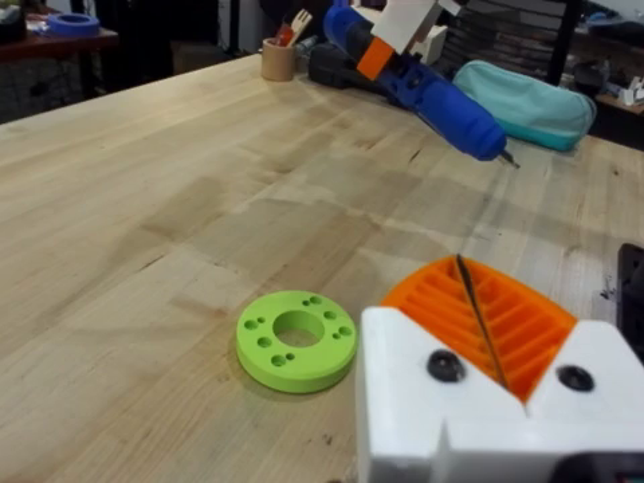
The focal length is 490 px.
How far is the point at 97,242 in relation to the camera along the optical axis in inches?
17.01

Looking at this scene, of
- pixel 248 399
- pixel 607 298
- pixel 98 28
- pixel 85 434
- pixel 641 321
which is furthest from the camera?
pixel 98 28

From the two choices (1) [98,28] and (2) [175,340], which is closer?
(2) [175,340]

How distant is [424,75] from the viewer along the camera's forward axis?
0.420 m

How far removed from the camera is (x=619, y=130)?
113.9 cm

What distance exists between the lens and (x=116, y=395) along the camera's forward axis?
31.1 cm

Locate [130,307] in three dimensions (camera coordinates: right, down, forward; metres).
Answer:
(-0.144, 0.050, 0.374)

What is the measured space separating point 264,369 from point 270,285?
0.354 feet

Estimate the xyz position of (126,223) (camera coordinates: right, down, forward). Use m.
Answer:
(-0.180, -0.017, 0.460)

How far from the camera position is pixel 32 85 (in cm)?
243.9

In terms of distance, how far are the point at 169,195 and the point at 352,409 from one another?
0.994ft

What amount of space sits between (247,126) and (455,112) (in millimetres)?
351

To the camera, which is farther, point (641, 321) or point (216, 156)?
point (216, 156)

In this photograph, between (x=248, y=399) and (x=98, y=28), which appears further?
(x=98, y=28)

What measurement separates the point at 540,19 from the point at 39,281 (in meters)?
1.326

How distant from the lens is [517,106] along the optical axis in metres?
0.772

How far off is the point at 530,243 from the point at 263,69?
1.825 feet

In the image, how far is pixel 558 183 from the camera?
2.180ft

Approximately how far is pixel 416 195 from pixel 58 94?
7.655ft

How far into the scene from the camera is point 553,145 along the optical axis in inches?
29.94

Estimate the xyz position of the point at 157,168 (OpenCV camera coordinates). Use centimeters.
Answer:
(-18.2, -8.1, 55.2)

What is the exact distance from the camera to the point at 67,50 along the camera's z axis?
1.249 meters

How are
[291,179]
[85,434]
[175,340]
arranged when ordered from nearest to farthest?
[85,434], [175,340], [291,179]
